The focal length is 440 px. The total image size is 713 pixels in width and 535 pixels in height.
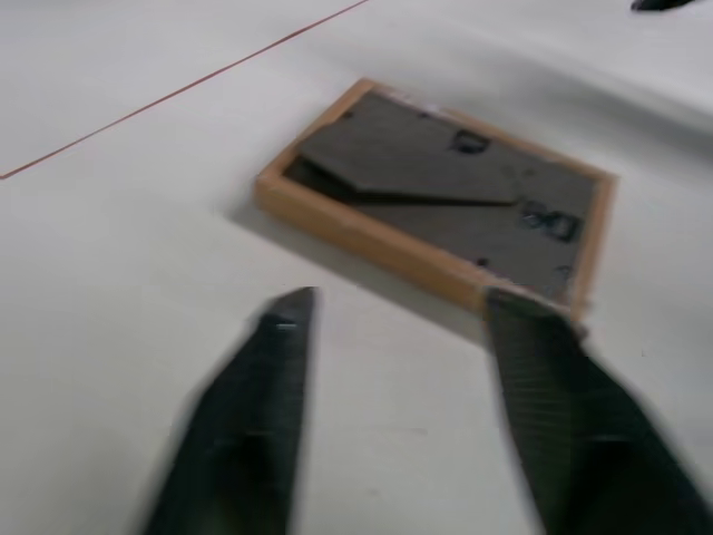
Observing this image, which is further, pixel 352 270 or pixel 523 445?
pixel 352 270

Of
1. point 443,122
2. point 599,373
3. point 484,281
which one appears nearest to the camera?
point 599,373

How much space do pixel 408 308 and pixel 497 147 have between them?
111 millimetres

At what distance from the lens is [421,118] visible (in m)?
0.255

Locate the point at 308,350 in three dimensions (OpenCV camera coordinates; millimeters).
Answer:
(-9, 16, 86)

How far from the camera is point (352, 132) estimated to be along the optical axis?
0.236 meters

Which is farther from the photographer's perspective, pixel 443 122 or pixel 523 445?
pixel 443 122

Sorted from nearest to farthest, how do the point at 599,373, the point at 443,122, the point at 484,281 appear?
the point at 599,373 < the point at 484,281 < the point at 443,122

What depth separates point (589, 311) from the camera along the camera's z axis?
0.219 m

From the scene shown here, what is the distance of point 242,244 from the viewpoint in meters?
0.214

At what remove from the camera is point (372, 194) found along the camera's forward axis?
8.15 inches

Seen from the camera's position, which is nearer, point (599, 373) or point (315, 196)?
point (599, 373)

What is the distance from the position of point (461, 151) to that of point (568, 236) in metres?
0.072

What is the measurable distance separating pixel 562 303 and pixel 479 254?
40mm

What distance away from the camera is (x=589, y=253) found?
20.7 cm

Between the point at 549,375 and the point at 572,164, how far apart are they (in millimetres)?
212

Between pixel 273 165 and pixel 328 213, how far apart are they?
0.040 m

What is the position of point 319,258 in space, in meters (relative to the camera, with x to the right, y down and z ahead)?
(-0.018, -0.005, 0.215)

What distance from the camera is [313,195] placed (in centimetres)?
20.3

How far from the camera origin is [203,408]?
2.53 inches

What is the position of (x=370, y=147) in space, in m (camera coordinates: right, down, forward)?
(0.007, -0.063, 0.229)

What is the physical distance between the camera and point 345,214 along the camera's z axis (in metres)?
0.199

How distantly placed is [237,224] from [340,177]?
58 millimetres
